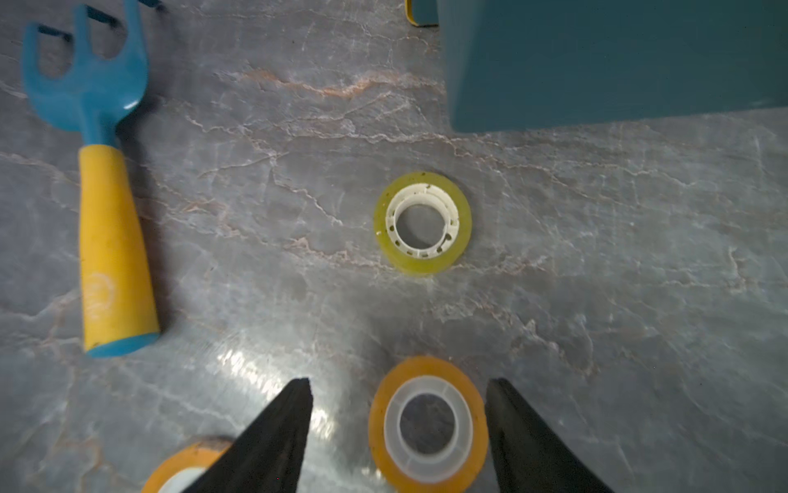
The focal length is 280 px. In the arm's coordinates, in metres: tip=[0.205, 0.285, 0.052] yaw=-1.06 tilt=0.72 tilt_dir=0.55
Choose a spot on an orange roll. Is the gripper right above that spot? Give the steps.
Orange roll: pixel (427, 422)
Where the gripper would land: (399, 376)
Offset right in the picture ≈ 0.013 m
Offset up in the picture ≈ -0.019 m
Picture right, in the arm's axes = (cos(yaw), sin(yaw)) = (cos(-1.06), sin(-1.06)) = (0.489, -0.872)
Picture up, in the arm's axes = (-sin(yaw), cos(yaw)) = (0.872, 0.489)
Move = offset right × picture right + offset up × picture up = 0.013 × (0.489, -0.872) + (-0.019) × (0.872, 0.489) = (-0.010, -0.021) m
Goal = tip + move = (0.205, 0.285) + (-0.010, -0.021) = (0.195, 0.264) m
Length of the move = √((-0.010)² + (-0.021)²) = 0.023 m
Lined up (within 0.02 m)? 0.023 ≥ 0.02, so no
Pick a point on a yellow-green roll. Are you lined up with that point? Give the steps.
Yellow-green roll: pixel (421, 224)
Where the gripper would land: (399, 376)
Offset right in the picture ≈ 0.011 m
Offset up in the picture ≈ 0.071 m
Picture right, in the arm's axes = (cos(yaw), sin(yaw)) = (cos(-1.06), sin(-1.06)) = (0.489, -0.872)
Picture up, in the arm's axes = (-sin(yaw), cos(yaw)) = (0.872, 0.489)
Move = offset right × picture right + offset up × picture up = 0.011 × (0.489, -0.872) + 0.071 × (0.872, 0.489) = (0.067, 0.025) m
Goal = tip + move = (0.205, 0.285) + (0.067, 0.025) = (0.272, 0.310) m
Length of the move = √(0.067² + 0.025²) = 0.072 m
Lined up (within 0.02 m)? 0.072 ≥ 0.02, so no
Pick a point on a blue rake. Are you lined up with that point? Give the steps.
Blue rake: pixel (113, 239)
Where the gripper would land: (399, 376)
Offset right in the picture ≈ -0.141 m
Offset up in the picture ≈ 0.059 m
Picture right, in the arm's axes = (cos(yaw), sin(yaw)) = (cos(-1.06), sin(-1.06)) = (0.489, -0.872)
Picture up, in the arm's axes = (-sin(yaw), cos(yaw)) = (0.872, 0.489)
Move = offset right × picture right + offset up × picture up = -0.141 × (0.489, -0.872) + 0.059 × (0.872, 0.489) = (-0.018, 0.152) m
Goal = tip + move = (0.205, 0.285) + (-0.018, 0.152) = (0.187, 0.437) m
Length of the move = √((-0.018)² + 0.152²) = 0.153 m
Lined up (within 0.02 m)? 0.153 ≥ 0.02, so no
